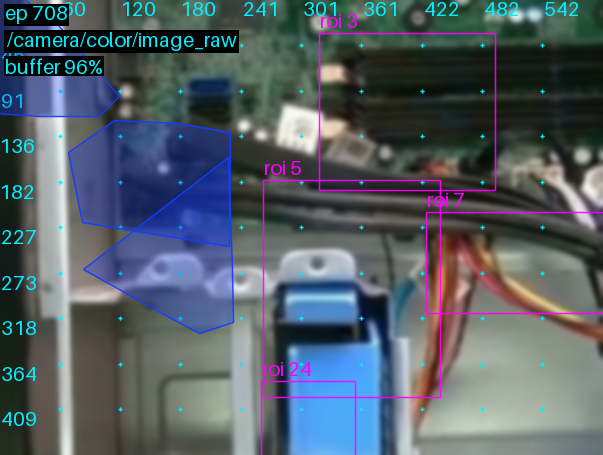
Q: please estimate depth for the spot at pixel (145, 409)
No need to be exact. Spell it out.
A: Fourteen inches.
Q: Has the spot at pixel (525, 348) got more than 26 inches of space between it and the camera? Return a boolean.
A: False
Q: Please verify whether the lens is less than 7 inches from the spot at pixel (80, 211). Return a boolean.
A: False
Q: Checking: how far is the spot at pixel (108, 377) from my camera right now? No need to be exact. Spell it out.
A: Thirteen inches.
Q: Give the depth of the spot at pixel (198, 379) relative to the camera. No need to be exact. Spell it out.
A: Fourteen inches.
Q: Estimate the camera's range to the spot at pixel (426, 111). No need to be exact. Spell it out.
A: Thirteen inches.
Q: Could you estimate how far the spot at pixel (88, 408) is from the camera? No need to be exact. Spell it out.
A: Twelve inches.
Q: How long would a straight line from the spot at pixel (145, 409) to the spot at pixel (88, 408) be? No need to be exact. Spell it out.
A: Two inches.
